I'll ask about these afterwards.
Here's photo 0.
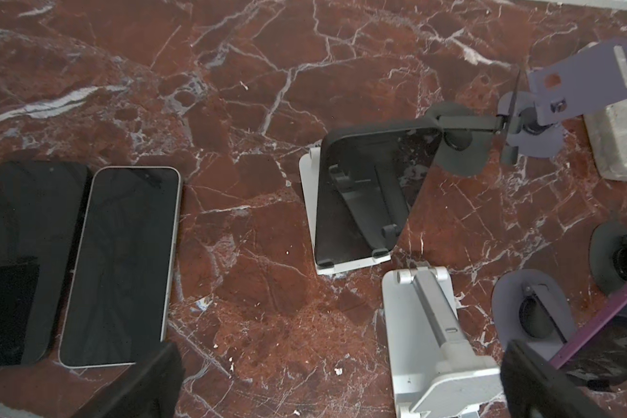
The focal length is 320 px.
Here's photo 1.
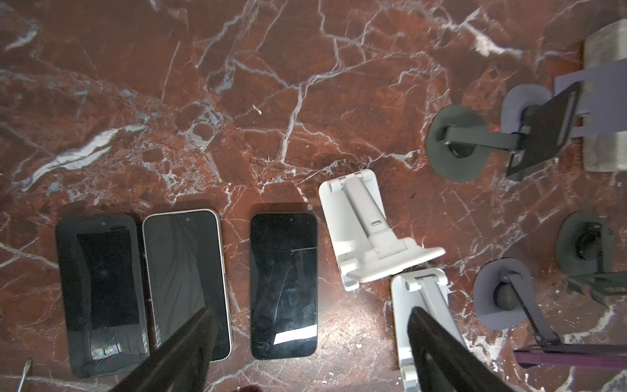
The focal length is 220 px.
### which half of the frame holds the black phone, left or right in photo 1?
left

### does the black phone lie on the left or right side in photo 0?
left

